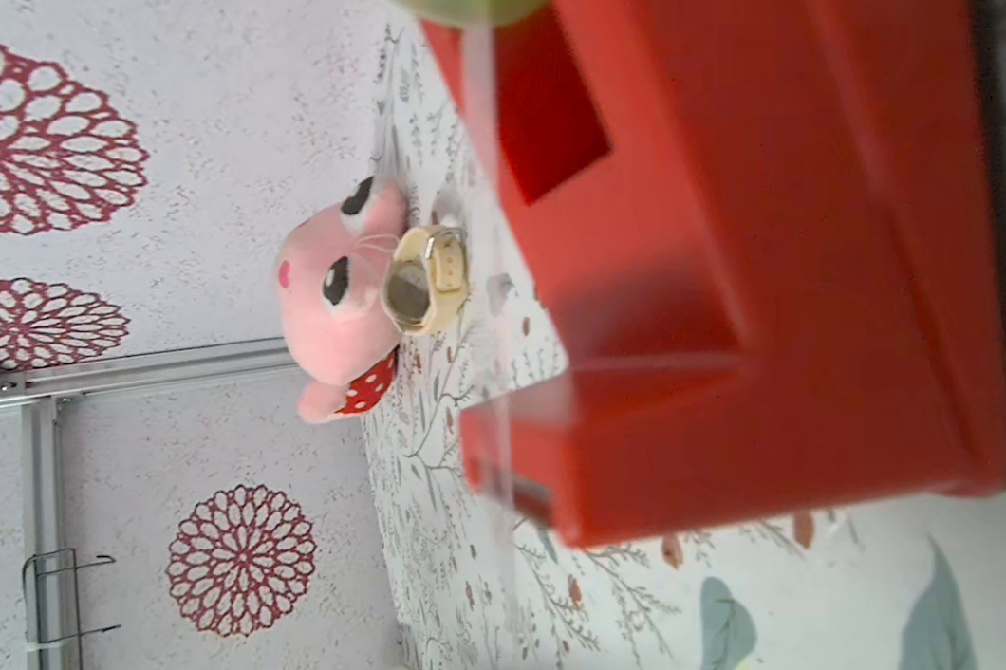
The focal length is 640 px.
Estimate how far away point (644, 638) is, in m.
0.197
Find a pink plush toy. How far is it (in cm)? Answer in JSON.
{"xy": [338, 251], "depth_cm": 38.7}
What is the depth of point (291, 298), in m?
0.395
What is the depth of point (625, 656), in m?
0.211
